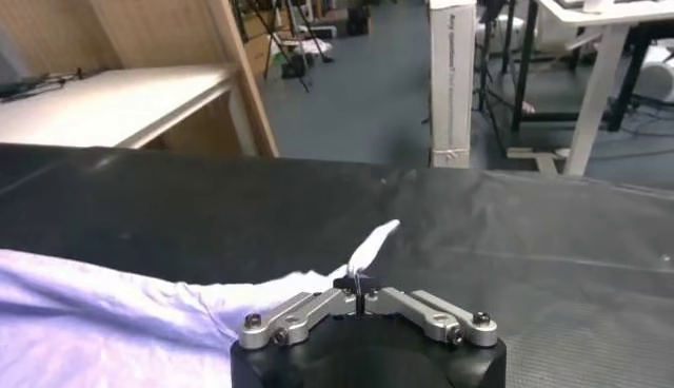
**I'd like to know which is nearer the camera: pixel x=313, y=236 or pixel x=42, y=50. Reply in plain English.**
Going with pixel x=313, y=236.

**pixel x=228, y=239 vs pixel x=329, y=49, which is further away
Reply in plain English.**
That would be pixel x=329, y=49.

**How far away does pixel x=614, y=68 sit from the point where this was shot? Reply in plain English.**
I'd estimate 42 inches.

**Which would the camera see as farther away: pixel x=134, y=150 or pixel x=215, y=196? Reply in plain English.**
I think pixel x=134, y=150.

